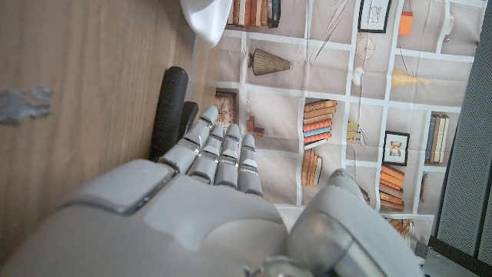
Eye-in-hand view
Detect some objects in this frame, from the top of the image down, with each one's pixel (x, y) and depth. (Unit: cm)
- printed bookshelf curtain: [403, 66], 56.1 cm
- black cylindrical handle: [190, 110], 23.8 cm
- black cylindrical handle: [165, 131], 17.7 cm

